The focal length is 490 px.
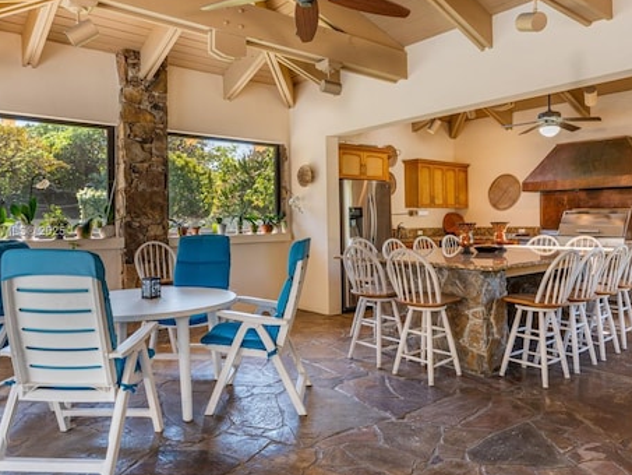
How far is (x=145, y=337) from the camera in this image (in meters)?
2.52

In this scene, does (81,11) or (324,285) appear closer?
(81,11)

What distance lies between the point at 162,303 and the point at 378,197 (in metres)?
4.17

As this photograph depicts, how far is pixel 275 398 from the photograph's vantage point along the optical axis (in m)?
3.36

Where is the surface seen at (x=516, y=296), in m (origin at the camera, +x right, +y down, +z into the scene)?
(1.57, 0.46, 3.80)

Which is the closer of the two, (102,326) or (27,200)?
(102,326)

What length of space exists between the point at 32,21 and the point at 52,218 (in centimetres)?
182

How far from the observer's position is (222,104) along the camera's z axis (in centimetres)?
618

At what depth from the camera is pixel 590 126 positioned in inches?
277

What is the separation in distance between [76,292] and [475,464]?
2038 mm

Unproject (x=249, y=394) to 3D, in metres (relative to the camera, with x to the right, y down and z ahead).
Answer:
(-0.46, 1.09, 3.46)

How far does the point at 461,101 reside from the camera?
4.58 meters

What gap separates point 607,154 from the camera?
656 centimetres

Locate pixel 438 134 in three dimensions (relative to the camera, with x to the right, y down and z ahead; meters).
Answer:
(2.13, -1.78, 8.48)

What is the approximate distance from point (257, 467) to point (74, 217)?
3812 millimetres

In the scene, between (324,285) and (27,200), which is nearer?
(27,200)

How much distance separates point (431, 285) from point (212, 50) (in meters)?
2.64

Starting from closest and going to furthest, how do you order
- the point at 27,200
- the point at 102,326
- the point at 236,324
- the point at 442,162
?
the point at 102,326
the point at 236,324
the point at 27,200
the point at 442,162

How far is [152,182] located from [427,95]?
3031mm

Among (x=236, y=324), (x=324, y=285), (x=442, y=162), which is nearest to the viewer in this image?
(x=236, y=324)

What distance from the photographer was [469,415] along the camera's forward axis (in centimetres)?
301

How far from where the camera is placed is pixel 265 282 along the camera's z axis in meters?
6.51

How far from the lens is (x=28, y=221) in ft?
15.7
